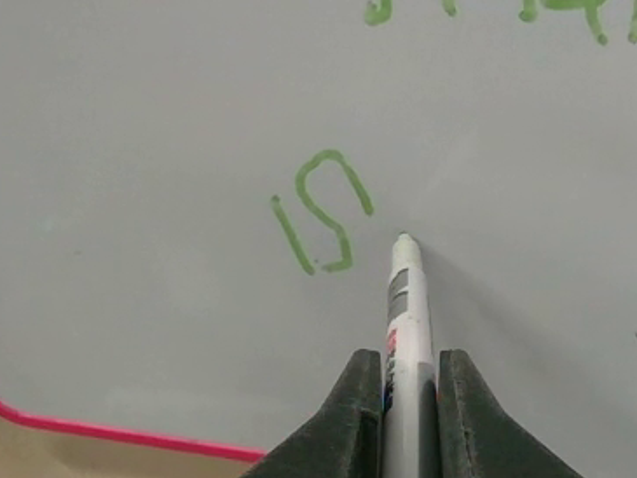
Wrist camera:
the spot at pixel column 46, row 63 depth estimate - 22.8 cm.
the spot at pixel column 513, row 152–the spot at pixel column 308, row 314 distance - 8.1 cm.
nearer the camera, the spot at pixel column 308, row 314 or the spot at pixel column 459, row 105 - The spot at pixel column 459, row 105.
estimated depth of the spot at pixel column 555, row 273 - 21.3 cm.
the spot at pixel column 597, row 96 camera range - 19.2 cm.
